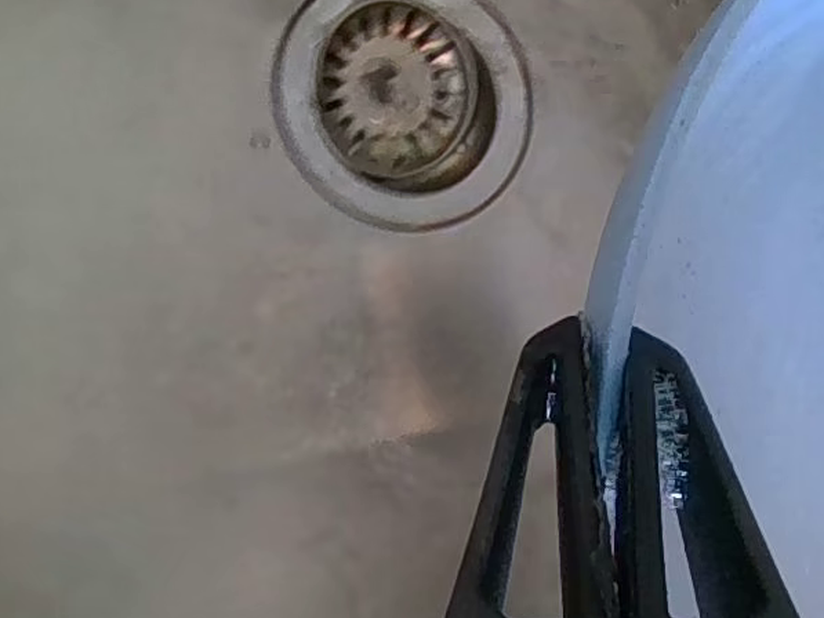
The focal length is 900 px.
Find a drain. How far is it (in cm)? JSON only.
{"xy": [399, 68], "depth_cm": 39.7}
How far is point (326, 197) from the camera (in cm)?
38.9
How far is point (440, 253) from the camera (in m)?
0.41
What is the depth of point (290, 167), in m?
0.38
